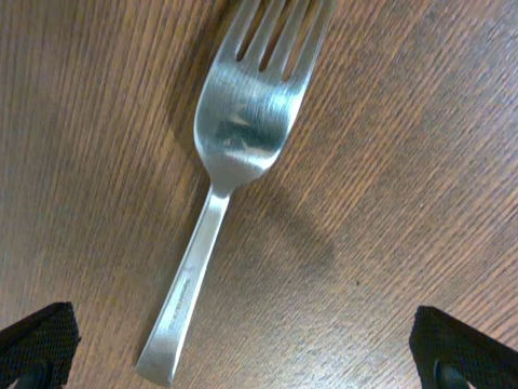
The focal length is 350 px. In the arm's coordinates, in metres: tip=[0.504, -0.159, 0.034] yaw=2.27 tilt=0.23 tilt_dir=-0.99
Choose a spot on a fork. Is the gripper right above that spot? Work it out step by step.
Fork: at (249, 102)
Spot straight below the gripper: (264, 248)
Offset right in the image: about -0.003 m
Offset up in the image: about 0.055 m
Image right, in the arm's axes = (cos(yaw), sin(yaw)) = (cos(2.27), sin(2.27)) = (-0.644, 0.765)
Image up, in the arm's axes = (-sin(yaw), cos(yaw)) = (-0.765, -0.644)
Move = offset right * image right + offset up * image up = -0.003 * (-0.644, 0.765) + 0.055 * (-0.765, -0.644) = (-0.040, -0.038) m
Goal = tip + move = (0.504, -0.159) + (-0.040, -0.038) = (0.464, -0.197) m
Length of the move = sqrt((-0.040)^2 + (-0.038)^2) = 0.055 m
Lined up (within 0.02 m)? 0.055 >= 0.02, so no
